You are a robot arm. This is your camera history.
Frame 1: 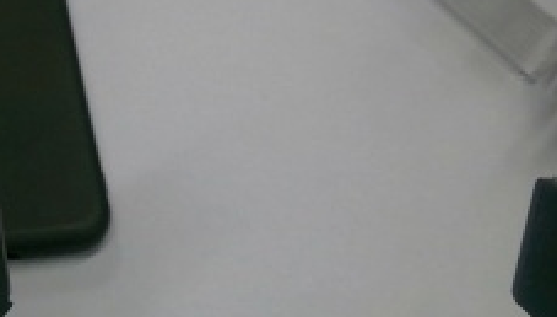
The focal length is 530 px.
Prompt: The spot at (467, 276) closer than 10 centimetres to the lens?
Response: No.

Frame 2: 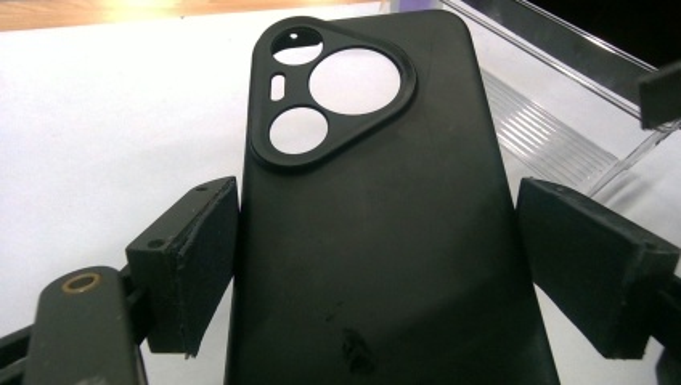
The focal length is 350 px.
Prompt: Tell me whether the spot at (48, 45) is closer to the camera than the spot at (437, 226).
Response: No.

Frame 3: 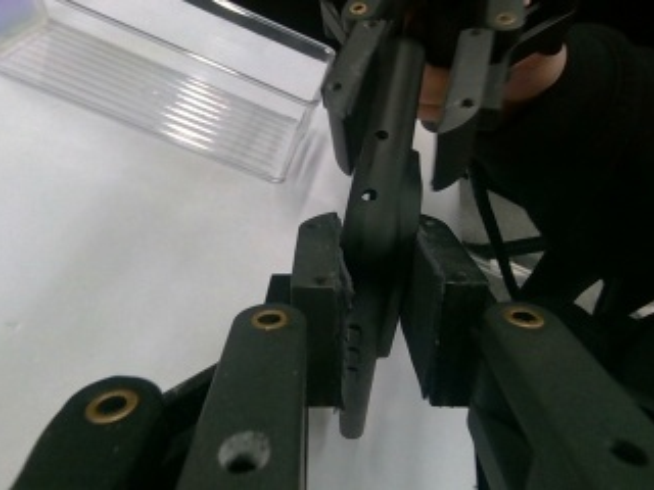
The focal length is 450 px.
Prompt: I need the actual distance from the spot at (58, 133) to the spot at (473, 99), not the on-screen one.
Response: Around 28.1 centimetres, point to point.

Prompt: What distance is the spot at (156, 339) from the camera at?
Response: 22.8 centimetres from the camera.

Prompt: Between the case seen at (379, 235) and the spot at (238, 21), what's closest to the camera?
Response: That would be the case seen at (379, 235).

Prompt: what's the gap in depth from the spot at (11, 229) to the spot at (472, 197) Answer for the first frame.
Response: by 11.9 centimetres

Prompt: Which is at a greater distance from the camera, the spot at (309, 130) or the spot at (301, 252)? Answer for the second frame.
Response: The spot at (309, 130) is deeper.

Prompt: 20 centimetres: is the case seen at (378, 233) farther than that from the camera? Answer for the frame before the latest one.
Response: No.

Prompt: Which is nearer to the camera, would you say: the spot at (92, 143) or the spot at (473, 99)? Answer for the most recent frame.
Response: Looks like the spot at (473, 99).

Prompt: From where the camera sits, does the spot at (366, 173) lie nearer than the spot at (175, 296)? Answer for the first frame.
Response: No.

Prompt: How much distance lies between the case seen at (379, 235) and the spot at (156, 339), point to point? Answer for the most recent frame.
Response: I get 17.4 centimetres.

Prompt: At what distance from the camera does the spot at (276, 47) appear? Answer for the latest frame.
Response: Depth: 46.9 centimetres.

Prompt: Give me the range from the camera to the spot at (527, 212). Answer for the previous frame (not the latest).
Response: Roughly 8.8 centimetres from the viewpoint.

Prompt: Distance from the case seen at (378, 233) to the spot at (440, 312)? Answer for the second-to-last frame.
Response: 2.4 centimetres or so.

